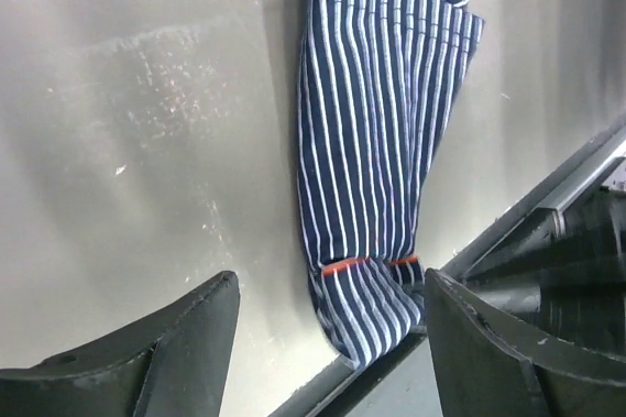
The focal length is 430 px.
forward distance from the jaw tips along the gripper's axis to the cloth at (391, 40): 12.3 cm
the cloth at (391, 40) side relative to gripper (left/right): right
